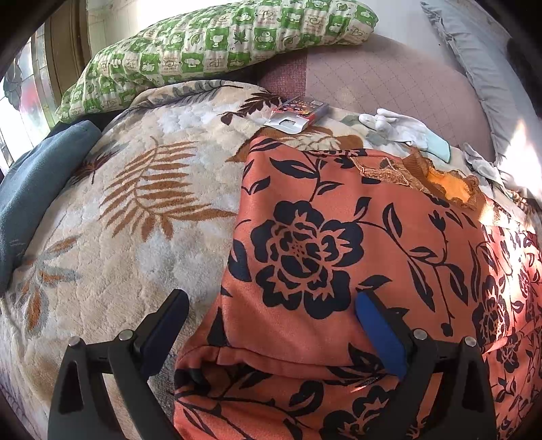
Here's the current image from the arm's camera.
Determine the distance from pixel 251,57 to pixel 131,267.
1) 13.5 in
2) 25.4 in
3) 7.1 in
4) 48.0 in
1
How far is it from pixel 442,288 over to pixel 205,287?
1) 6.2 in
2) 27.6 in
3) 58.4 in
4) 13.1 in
1
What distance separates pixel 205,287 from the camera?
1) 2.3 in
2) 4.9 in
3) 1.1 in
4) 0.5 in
2
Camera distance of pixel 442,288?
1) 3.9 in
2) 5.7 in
1
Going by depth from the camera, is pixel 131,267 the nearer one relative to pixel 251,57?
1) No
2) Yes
2
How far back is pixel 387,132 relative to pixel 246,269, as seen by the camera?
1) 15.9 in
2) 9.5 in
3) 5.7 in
3
